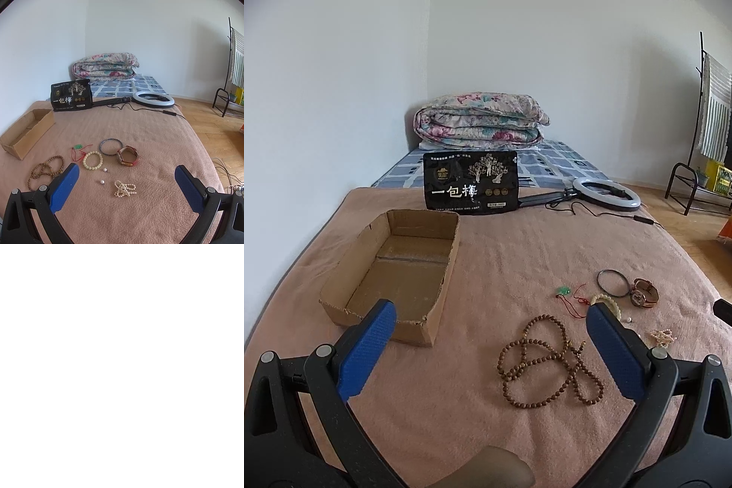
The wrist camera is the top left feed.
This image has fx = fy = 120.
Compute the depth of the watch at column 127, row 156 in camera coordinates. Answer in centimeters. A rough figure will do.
31 centimeters
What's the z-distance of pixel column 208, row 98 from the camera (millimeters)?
1645 millimeters
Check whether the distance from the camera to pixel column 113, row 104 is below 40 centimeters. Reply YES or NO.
NO
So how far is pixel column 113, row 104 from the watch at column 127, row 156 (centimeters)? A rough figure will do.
37 centimeters
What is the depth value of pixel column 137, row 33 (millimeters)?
1300 millimeters
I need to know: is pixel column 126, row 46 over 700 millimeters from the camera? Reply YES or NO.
YES
